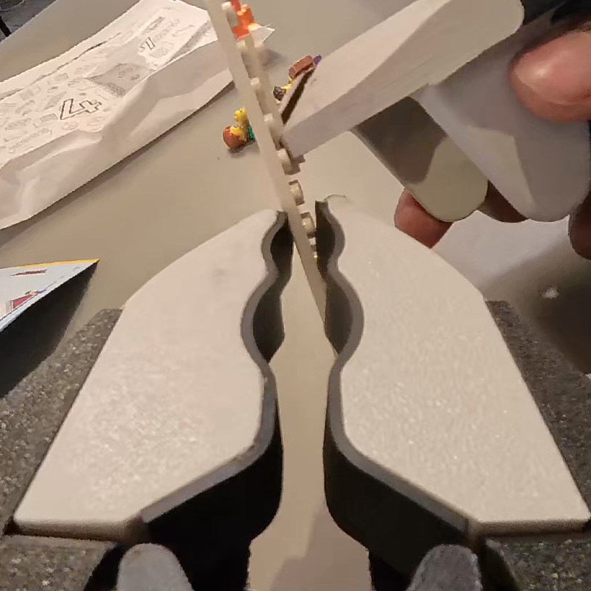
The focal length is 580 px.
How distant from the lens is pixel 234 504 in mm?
72

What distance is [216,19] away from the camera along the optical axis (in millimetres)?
115

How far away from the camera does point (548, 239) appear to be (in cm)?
22.6

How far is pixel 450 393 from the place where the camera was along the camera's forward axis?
0.262 feet

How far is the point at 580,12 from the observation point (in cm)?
11.7

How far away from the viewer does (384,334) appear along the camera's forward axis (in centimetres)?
8.9

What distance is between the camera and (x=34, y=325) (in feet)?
0.954

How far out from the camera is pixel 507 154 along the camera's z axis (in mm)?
127

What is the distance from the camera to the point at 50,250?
0.326m
